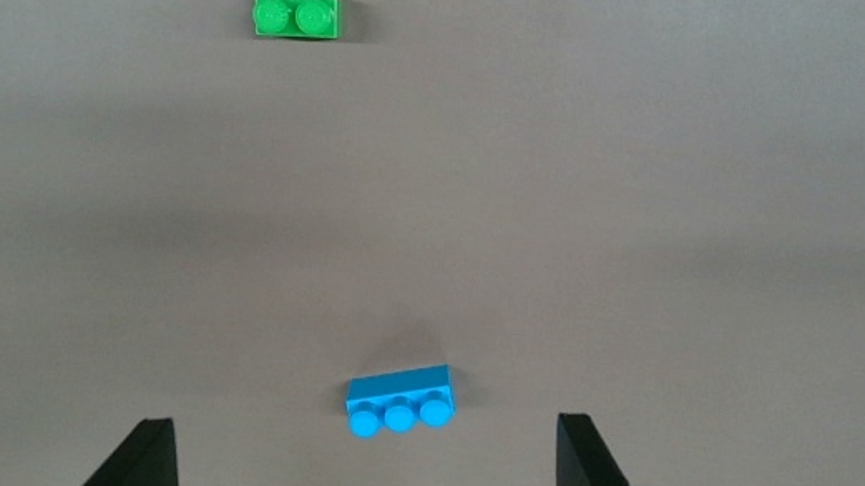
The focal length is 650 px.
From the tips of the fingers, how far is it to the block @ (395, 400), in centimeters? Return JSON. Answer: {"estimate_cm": 44.0}
